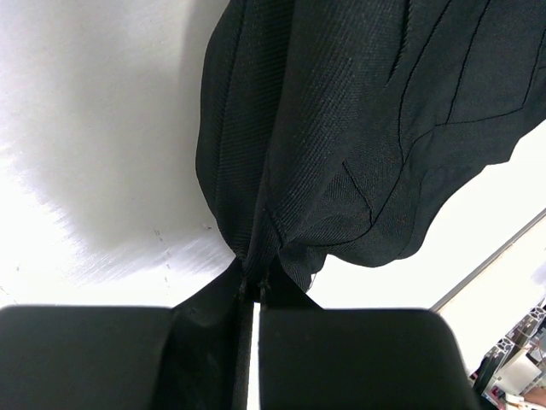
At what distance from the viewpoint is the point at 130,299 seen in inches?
5.80

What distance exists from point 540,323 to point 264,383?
3.546 feet

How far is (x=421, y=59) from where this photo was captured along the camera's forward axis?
0.161m

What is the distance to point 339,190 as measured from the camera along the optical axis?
171 mm

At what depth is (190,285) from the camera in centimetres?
16.3

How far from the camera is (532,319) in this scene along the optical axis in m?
0.835

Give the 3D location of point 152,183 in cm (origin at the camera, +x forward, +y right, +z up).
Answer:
(12.5, -4.5, 0.9)

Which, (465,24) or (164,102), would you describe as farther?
(465,24)

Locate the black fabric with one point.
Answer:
[358, 129]

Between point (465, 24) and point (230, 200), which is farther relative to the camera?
point (465, 24)

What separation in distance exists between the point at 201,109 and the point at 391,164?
0.121 meters

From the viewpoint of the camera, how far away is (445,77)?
0.179 m

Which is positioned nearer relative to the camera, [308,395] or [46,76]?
[308,395]

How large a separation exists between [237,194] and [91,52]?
0.060 meters

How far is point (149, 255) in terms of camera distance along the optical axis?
0.141 metres

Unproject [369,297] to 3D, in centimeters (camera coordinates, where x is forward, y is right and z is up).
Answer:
(27.8, 8.0, -7.4)

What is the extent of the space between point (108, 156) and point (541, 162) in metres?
0.388

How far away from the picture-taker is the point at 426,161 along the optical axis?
21.1 cm
